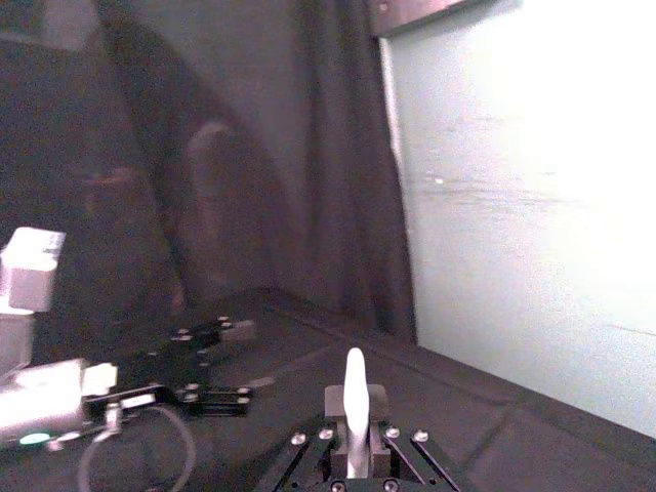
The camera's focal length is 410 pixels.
**How far off is the spot at pixel [334, 235] from whoever took this picture? I need it in millimetres. Tell me briefly.**
Around 908mm.

**How far off is the spot at pixel [403, 87] from whoever took this picture? I need it in millimetres. Tell me briefly.**
Around 833mm.

**How far off is the spot at pixel [609, 203] from whoever took this picture? I need it in millimetres. Tell me briefly.**
Around 602mm.

